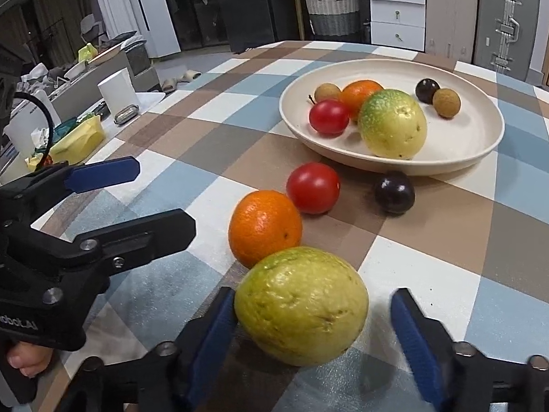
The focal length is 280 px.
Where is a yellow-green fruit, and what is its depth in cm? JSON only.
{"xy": [302, 303], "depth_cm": 9.0}
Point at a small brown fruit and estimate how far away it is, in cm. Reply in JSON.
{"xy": [446, 101], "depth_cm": 21.3}
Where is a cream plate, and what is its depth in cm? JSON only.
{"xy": [459, 142], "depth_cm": 20.4}
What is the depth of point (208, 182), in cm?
20.9
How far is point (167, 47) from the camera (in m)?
2.30
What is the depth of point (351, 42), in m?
1.64
